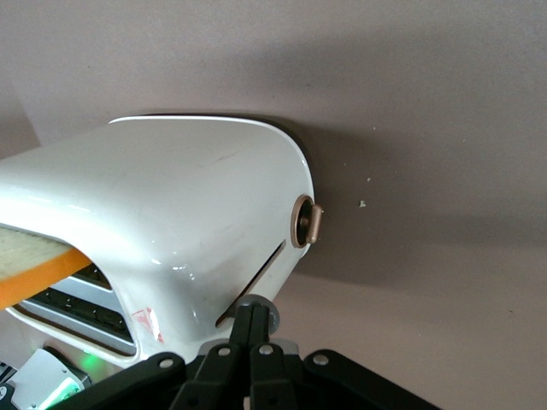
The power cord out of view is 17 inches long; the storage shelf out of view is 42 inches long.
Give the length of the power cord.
The power cord is 17 inches long.
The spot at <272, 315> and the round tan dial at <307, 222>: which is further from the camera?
The round tan dial.
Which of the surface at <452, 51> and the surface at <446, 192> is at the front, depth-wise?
The surface at <452, 51>.
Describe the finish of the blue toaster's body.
It's glossy, but white, not blue.
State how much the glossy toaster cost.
Can't tell from the photo.
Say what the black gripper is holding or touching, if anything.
Seemingly the round grey lever knob.
